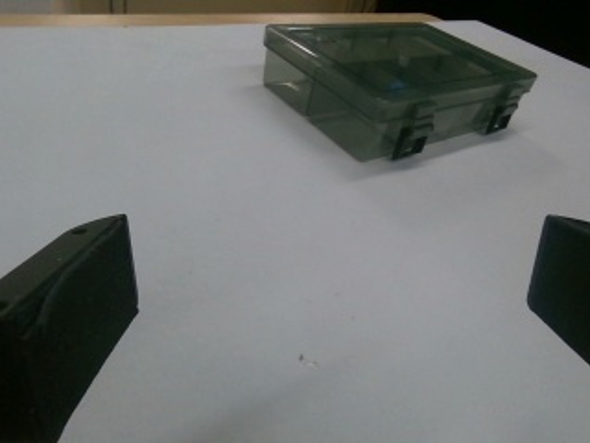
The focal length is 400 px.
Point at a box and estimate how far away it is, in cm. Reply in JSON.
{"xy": [397, 87], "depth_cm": 26.2}
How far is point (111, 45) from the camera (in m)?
0.343
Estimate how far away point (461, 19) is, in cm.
133.4
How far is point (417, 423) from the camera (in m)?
0.145
